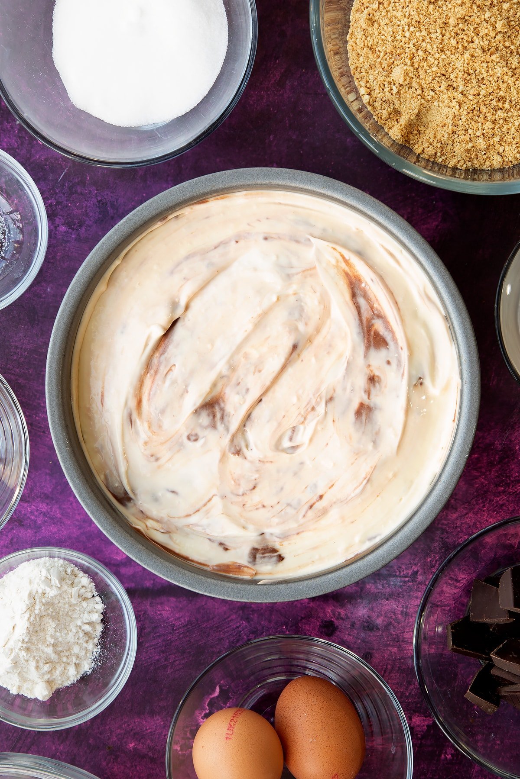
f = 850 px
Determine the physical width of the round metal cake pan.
approx. 217 mm
